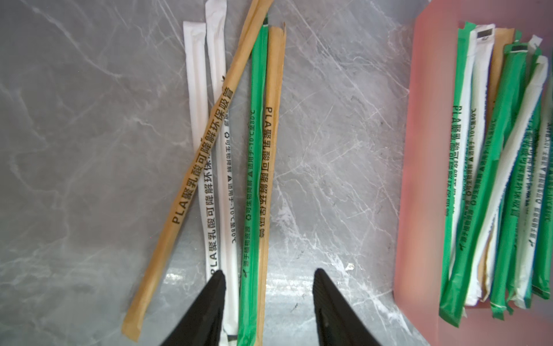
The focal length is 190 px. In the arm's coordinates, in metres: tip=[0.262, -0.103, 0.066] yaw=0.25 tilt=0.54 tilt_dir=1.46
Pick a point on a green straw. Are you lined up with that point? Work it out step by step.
Green straw: at (250, 253)
Going straight down, the gripper lands at: (258, 247)
Error right in the image ≈ -0.006 m
Error up in the image ≈ -0.003 m
Image right, in the arm's axes = (cos(yaw), sin(yaw)) = (cos(0.25), sin(0.25)) = (0.969, 0.247)
Image up, in the arm's axes = (-sin(yaw), cos(yaw)) = (-0.247, 0.969)
Move = error right × image right + error up × image up = -0.006 × (0.969, 0.247) + (-0.003) × (-0.247, 0.969) = (-0.005, -0.004) m
Target = tip + move = (0.262, -0.103) + (-0.005, -0.004) = (0.257, -0.107) m
Length of the move = √((-0.005)² + (-0.004)²) = 0.006 m
Lined up (within 0.02 m)? 0.006 < 0.02, so yes
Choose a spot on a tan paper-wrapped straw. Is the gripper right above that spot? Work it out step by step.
Tan paper-wrapped straw: at (131, 328)
Going straight down, the gripper lands at: (258, 247)
Error right in the image ≈ -0.081 m
Error up in the image ≈ -0.042 m
Image right, in the arm's axes = (cos(yaw), sin(yaw)) = (cos(0.25), sin(0.25)) = (0.969, 0.247)
Image up, in the arm's axes = (-sin(yaw), cos(yaw)) = (-0.247, 0.969)
Move = error right × image right + error up × image up = -0.081 × (0.969, 0.247) + (-0.042) × (-0.247, 0.969) = (-0.068, -0.061) m
Target = tip + move = (0.262, -0.103) + (-0.068, -0.061) = (0.194, -0.164) m
Length of the move = √((-0.068)² + (-0.061)²) = 0.091 m
Lined up (within 0.02 m)? 0.091 ≥ 0.02, so no
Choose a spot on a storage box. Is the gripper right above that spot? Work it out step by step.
Storage box: at (431, 72)
Going straight down, the gripper lands at: (258, 247)
Error right in the image ≈ 0.135 m
Error up in the image ≈ 0.124 m
Image right, in the arm's axes = (cos(yaw), sin(yaw)) = (cos(0.25), sin(0.25)) = (0.969, 0.247)
Image up, in the arm's axes = (-sin(yaw), cos(yaw)) = (-0.247, 0.969)
Move = error right × image right + error up × image up = 0.135 × (0.969, 0.247) + 0.124 × (-0.247, 0.969) = (0.100, 0.154) m
Target = tip + move = (0.262, -0.103) + (0.100, 0.154) = (0.362, 0.051) m
Length of the move = √(0.100² + 0.154²) = 0.184 m
Lined up (within 0.02 m)? 0.184 ≥ 0.02, so no
